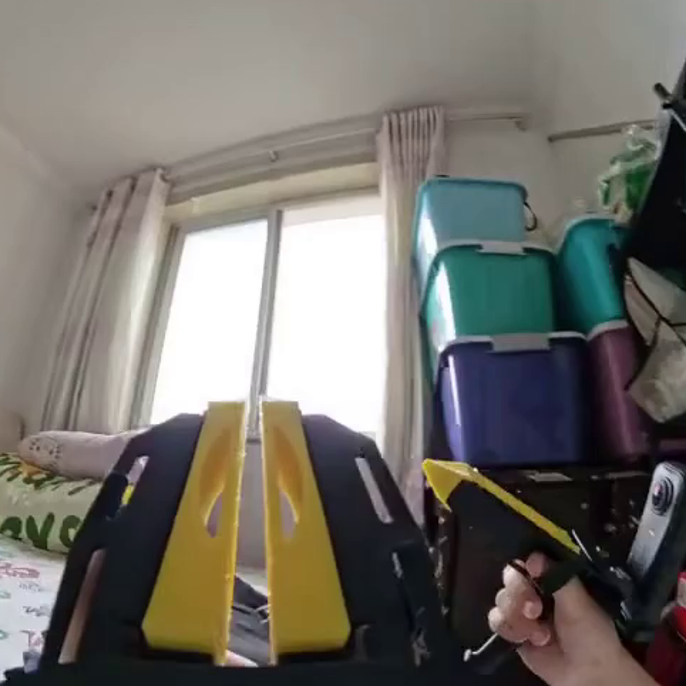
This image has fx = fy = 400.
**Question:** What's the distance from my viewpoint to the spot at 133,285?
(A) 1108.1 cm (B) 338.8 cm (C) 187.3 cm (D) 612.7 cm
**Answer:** (B)

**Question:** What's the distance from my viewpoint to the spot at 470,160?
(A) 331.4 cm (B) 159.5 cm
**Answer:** (A)

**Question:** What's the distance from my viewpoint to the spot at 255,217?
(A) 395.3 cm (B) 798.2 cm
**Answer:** (A)

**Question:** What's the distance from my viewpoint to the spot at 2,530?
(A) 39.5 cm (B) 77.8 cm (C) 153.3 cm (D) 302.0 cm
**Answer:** (C)

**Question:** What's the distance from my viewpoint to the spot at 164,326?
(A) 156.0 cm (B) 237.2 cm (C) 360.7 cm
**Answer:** (C)

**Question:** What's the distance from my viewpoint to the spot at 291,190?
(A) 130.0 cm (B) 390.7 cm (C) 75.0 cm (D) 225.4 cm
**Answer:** (B)

